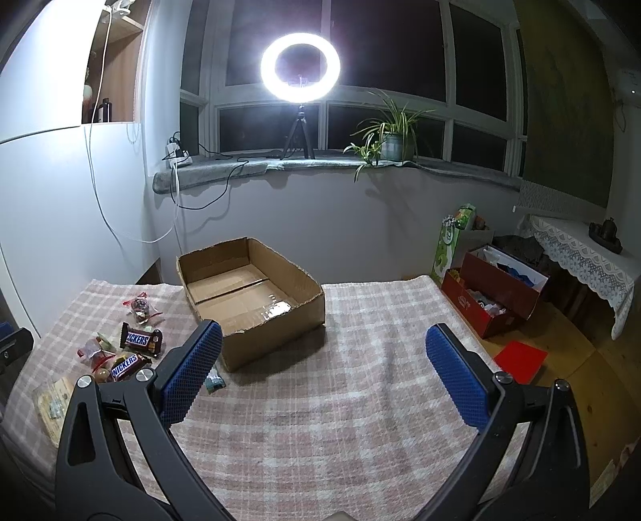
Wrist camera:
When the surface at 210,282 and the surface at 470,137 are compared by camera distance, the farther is the surface at 470,137.
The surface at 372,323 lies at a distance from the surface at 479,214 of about 82.8 cm.
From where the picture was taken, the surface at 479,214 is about 88.4 cm away.
